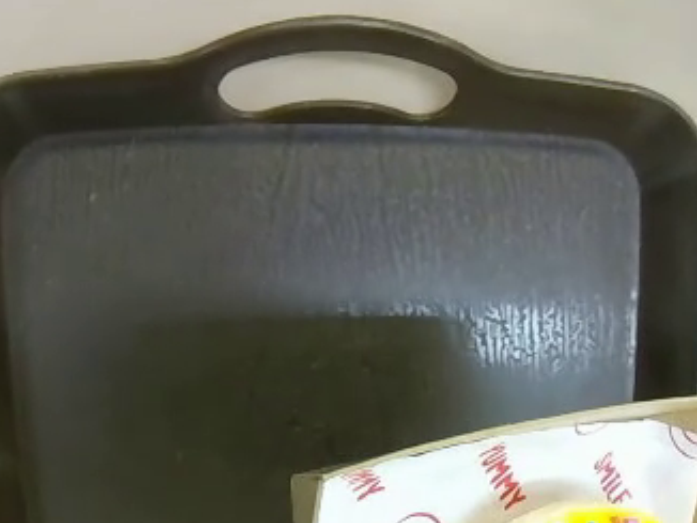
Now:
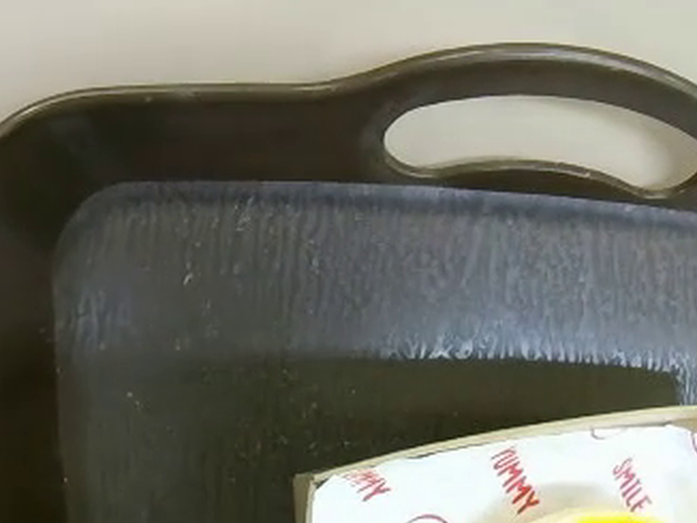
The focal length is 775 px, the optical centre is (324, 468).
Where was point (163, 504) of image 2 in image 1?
[75, 361]
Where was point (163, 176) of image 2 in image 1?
[71, 128]
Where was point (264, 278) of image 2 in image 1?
[141, 194]
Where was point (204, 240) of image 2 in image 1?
[99, 170]
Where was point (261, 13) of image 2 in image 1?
[136, 15]
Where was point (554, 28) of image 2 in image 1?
[345, 7]
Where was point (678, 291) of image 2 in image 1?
[451, 186]
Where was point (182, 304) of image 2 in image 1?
[86, 215]
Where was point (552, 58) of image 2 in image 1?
[322, 25]
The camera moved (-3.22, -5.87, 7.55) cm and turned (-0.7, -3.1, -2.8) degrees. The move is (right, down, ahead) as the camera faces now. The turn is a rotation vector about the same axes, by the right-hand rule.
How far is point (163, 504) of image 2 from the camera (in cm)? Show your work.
Match in image 1: (75, 361)
Lens distortion: too large to triangulate
Depth by eye: about 21.1 cm
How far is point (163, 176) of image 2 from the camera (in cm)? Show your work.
Match in image 1: (71, 128)
Lens distortion: too large to triangulate
Depth by eye: about 18.6 cm
